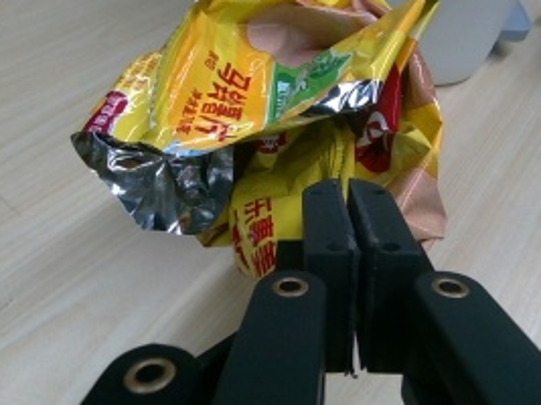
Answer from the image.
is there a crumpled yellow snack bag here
yes
